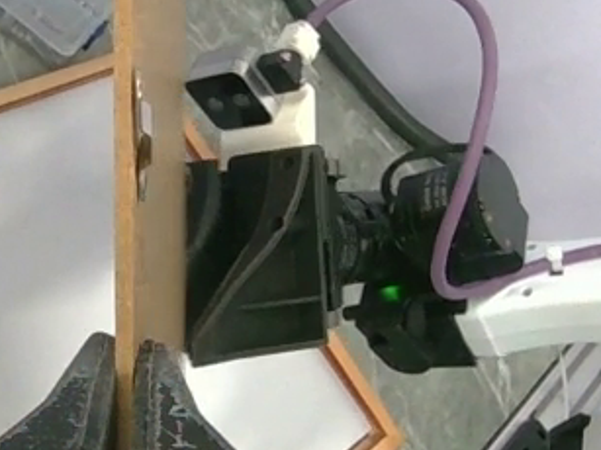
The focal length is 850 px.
Input: What's the camera depth reading for the spot at pixel 10,94?
Output: Approximately 69 centimetres.
Input: Of the two, the spot at pixel 412,304 and the spot at pixel 574,38, which is closest to the camera?
Output: The spot at pixel 412,304.
Input: Who is nearer to the camera, the spot at pixel 349,167 or the spot at pixel 296,337?
Output: The spot at pixel 296,337.
